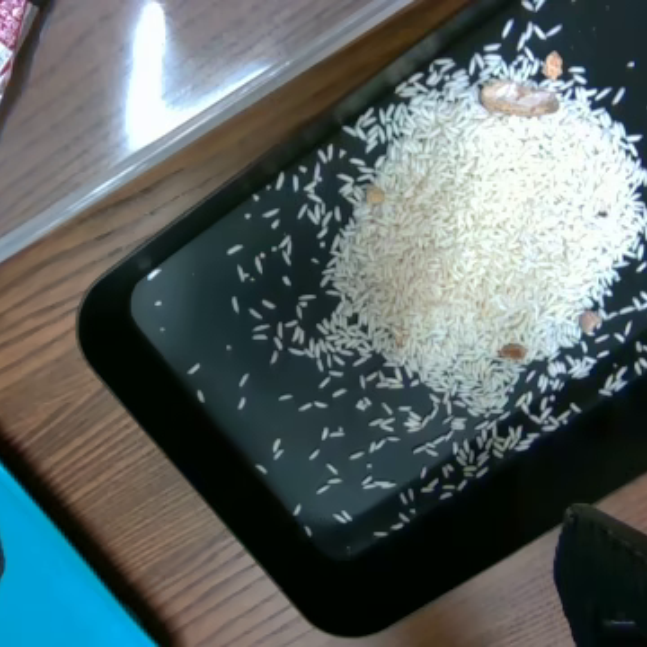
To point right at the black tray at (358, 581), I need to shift 3.8 centimeters to the right and 15.2 centimeters down.
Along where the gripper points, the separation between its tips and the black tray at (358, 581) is 12.5 centimeters.
